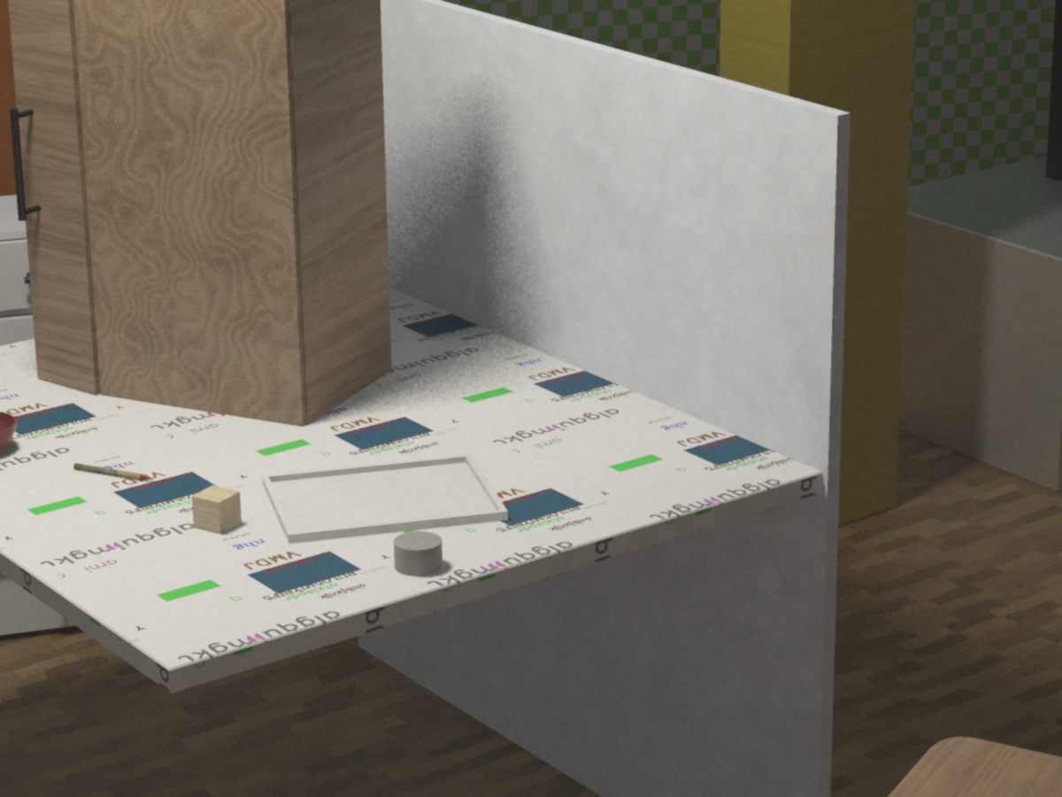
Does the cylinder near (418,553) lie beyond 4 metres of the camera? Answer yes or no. no
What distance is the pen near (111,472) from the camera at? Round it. approx. 3.4 metres
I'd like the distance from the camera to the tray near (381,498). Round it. approx. 3.3 metres
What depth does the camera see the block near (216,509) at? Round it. approx. 3.2 metres
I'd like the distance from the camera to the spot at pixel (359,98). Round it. approx. 3.6 metres
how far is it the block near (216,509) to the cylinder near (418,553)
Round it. approx. 0.3 metres
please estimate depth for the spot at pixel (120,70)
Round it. approx. 3.5 metres
